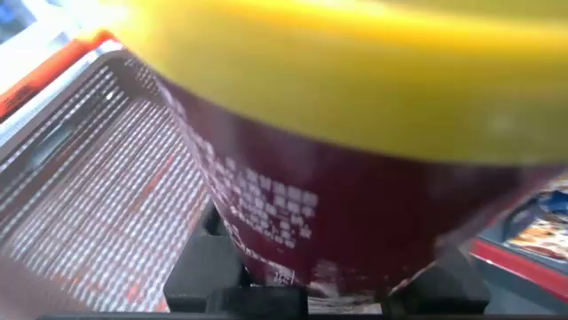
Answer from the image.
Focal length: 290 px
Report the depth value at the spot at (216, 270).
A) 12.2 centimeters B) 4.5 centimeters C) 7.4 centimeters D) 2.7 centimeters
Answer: C) 7.4 centimeters
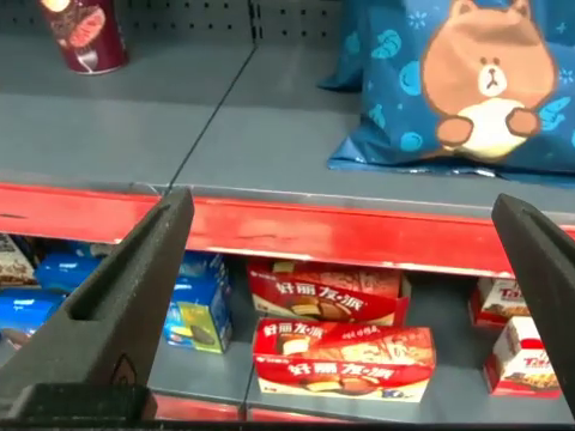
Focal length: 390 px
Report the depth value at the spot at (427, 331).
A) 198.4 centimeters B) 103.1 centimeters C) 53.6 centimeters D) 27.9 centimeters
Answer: C) 53.6 centimeters
